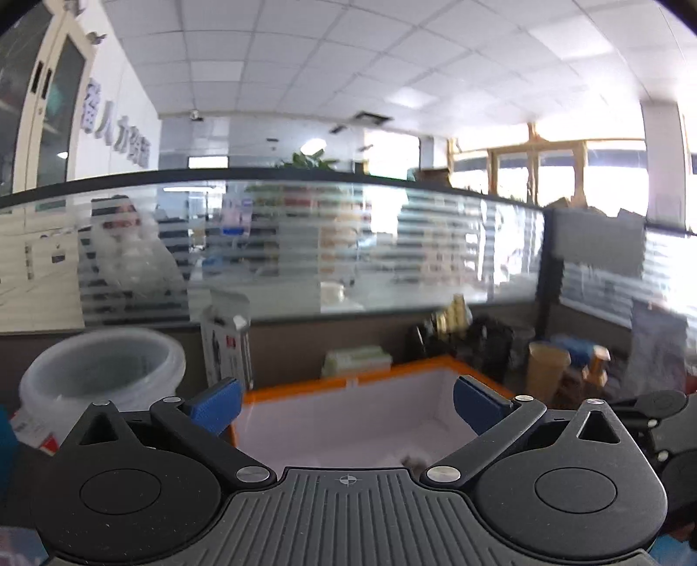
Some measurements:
I want to know how far the paper cup @ <546, 368> is from the camera.
44.9cm
Distance of the tall white carton @ <227, 343> from the lens?
39.3cm
I'd like to know which is nearer the camera: the spot at pixel <184, 193> or the spot at pixel <544, 198>.
the spot at pixel <184, 193>
Is the spot at pixel <211, 72> nearer the camera than the spot at pixel <305, 214>, or is it the reverse?
the spot at pixel <305, 214>
How far from the camera would you say the spot at pixel <346, 328> is?
51.7cm
